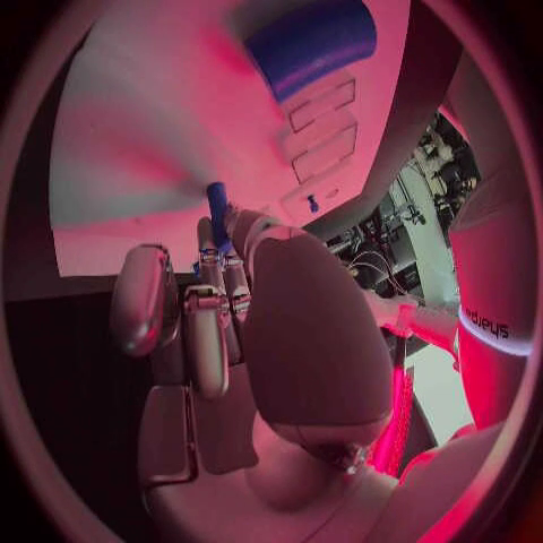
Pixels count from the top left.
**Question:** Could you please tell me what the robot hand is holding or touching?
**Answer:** A small blue peg

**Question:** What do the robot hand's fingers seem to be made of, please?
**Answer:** They seem to be made of hard plastic with some metal parts.

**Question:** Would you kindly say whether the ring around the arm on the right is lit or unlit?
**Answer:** Lit

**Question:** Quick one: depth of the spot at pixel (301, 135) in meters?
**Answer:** Approximately 0.105 meters.

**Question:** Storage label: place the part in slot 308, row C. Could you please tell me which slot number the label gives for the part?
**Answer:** Slot 308

